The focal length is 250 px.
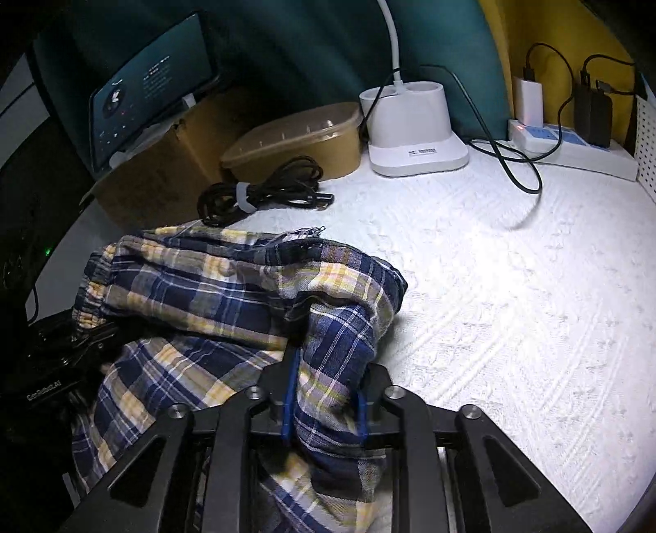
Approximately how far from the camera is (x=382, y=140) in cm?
20.5

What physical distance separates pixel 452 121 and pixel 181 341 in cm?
30.2

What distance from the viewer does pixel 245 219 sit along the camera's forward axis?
23.6 centimetres

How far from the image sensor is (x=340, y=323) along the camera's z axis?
0.09 m

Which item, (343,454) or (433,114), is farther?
(433,114)

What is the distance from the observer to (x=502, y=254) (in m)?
0.12

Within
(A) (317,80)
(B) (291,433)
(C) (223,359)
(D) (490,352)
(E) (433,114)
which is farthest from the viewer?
(A) (317,80)

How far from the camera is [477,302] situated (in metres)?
0.11

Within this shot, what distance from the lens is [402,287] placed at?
0.11 m

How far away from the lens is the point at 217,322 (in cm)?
13.3

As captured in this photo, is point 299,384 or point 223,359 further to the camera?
point 223,359

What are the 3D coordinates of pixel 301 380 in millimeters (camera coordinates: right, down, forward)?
(-9, 37, 88)

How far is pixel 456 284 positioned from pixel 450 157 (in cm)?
12.6

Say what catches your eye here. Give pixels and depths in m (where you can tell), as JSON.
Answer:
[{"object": "coiled black cable", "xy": [263, 193]}, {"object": "power strip", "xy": [574, 144]}, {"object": "white textured table cover", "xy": [513, 287], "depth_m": 0.107}, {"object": "tan lidded container", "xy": [299, 140], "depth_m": 0.198}, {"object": "pants", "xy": [230, 295], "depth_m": 0.133}]

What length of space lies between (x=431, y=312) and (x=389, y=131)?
171 mm

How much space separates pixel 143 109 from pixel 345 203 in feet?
0.91

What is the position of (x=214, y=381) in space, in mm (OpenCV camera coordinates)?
(-62, 56, 125)

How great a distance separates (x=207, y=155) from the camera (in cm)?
25.3
